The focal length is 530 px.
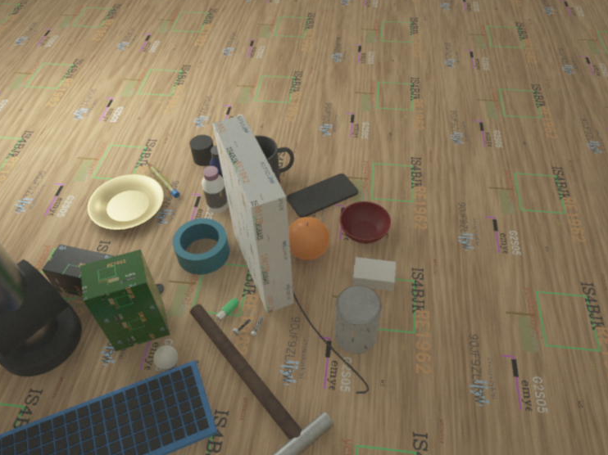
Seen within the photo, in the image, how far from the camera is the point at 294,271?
1035 mm

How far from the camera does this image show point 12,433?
0.835m

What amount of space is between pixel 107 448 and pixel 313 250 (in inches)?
18.55

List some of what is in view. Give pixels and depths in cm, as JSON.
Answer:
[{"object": "box", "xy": [374, 273], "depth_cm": 99.1}, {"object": "ball", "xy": [165, 357], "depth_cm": 88.6}, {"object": "bowl", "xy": [365, 222], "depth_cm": 110.5}, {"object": "plate", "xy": [125, 201], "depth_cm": 115.8}]

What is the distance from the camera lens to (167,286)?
1.019 metres

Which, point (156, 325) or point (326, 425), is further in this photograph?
point (156, 325)

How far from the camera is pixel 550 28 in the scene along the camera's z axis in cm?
157.6

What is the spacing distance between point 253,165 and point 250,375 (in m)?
0.344

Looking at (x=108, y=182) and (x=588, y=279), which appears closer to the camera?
(x=588, y=279)

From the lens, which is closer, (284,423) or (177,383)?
(284,423)

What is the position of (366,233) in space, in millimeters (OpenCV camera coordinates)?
(128, 13, 1086)

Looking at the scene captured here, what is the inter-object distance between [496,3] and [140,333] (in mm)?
1474

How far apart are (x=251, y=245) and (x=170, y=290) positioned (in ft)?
0.740

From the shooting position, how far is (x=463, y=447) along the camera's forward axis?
0.818 metres

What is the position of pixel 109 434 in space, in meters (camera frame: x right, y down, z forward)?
(-0.301, 0.320, 0.828)

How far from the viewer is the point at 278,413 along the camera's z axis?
833 millimetres

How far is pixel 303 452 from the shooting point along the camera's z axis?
81.9 centimetres

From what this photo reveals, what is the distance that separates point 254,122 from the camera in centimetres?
132.7
